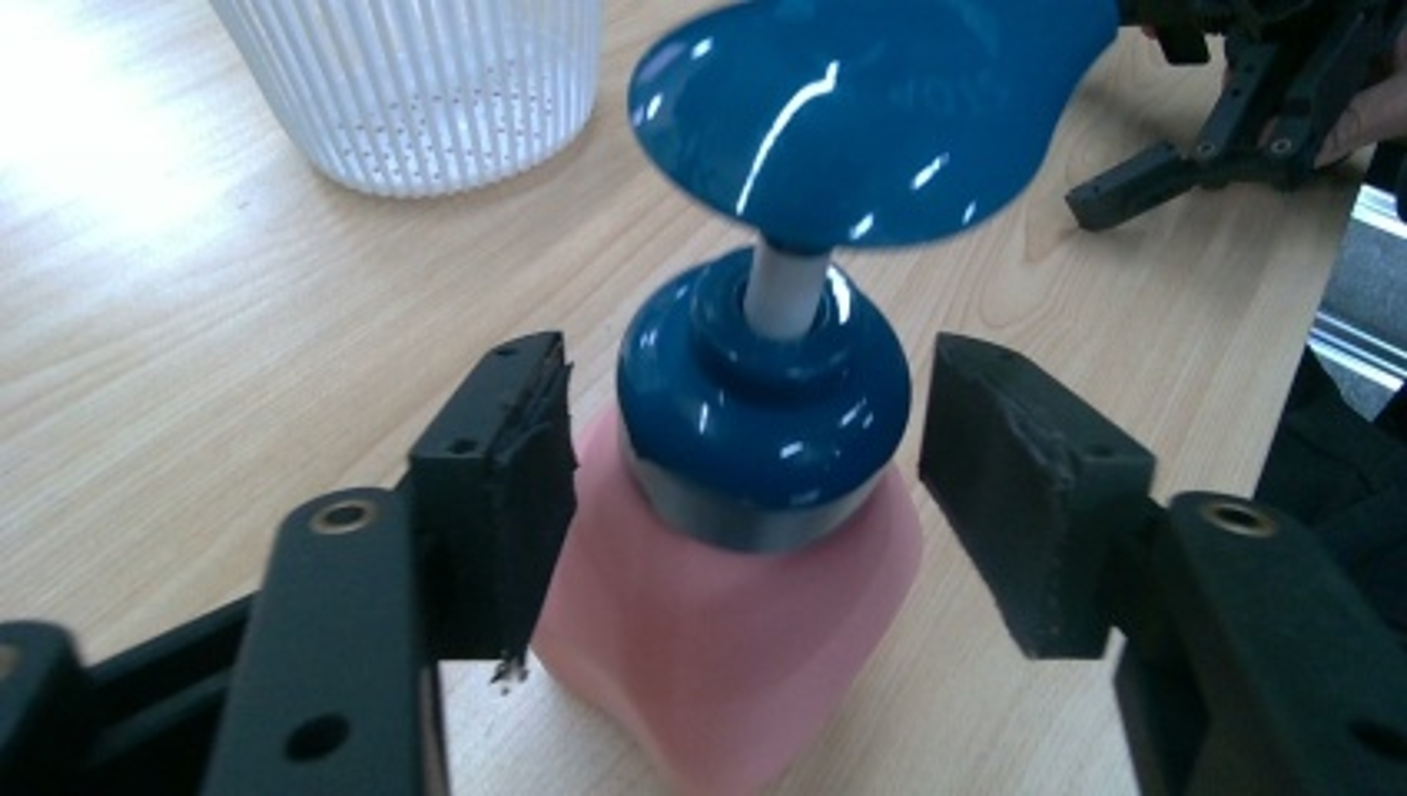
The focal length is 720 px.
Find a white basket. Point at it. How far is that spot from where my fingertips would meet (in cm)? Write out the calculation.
Where the fingertips would meet: at (767, 411), depth: about 11.2 cm
White basket: at (426, 91), depth: about 24.1 cm
Ahead = object depth - fingertip depth = 24.1 - 11.2 = 12.9 cm
Right of the fingertips: about -10.3 cm
Down from the fingertips: about -10.5 cm
Distance = sqrt(ahead^2 + right^2 + down^2) = sqrt(12.9^2 + (-10.3)^2 + (-10.5)^2) = 19.6 cm
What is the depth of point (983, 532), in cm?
9.5
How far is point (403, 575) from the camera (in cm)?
6.5
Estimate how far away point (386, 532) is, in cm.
7.1
